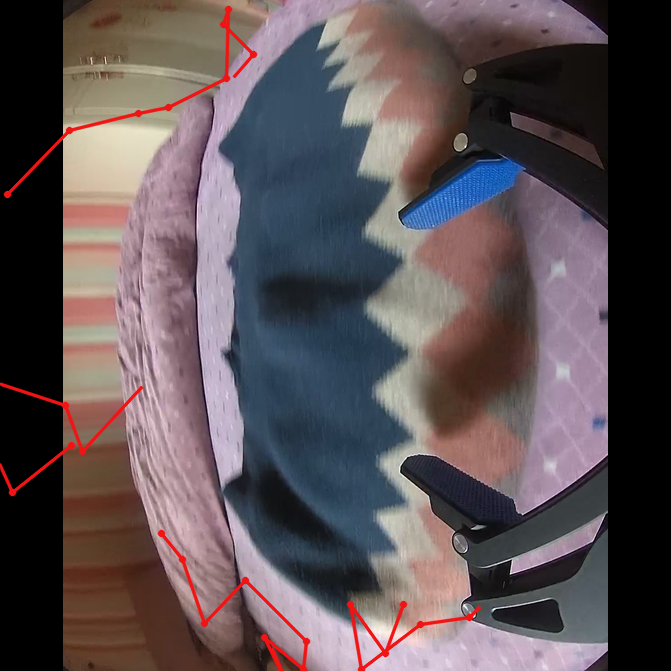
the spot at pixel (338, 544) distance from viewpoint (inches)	6.8
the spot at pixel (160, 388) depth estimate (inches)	18.2
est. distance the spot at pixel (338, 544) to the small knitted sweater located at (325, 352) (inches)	6.0
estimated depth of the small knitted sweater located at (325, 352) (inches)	7.4
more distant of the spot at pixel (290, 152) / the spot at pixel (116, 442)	spot at pixel (116, 442)
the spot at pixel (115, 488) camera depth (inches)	38.1
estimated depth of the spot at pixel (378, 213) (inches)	6.5
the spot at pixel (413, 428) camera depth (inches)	5.9
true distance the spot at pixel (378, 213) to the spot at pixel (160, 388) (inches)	20.0
